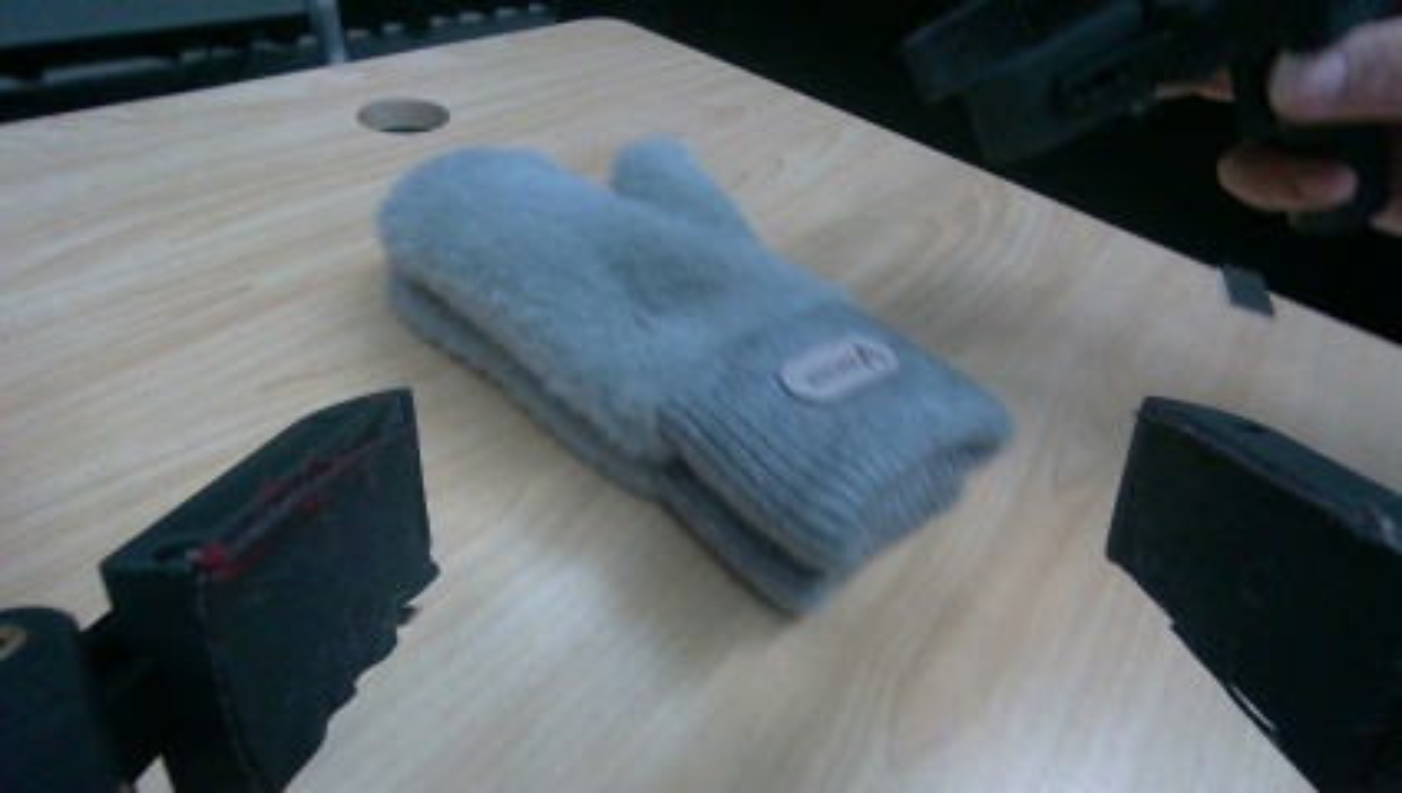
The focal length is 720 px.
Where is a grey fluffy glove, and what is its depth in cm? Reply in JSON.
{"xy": [699, 365], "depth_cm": 19.9}
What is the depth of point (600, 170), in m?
0.396
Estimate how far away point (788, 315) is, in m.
0.207
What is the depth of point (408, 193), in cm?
24.5
